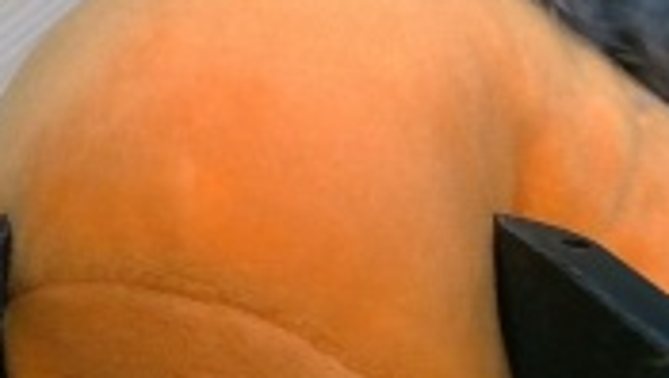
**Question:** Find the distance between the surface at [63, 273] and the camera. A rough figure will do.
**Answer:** 8 centimeters

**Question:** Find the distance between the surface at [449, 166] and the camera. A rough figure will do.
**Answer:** 9 centimeters

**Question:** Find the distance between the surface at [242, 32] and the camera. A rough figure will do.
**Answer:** 9 centimeters

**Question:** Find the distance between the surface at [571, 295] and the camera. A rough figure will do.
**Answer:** 8 centimeters

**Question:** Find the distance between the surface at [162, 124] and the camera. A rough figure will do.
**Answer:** 8 centimeters

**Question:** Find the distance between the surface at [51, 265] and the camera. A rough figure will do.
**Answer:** 8 centimeters

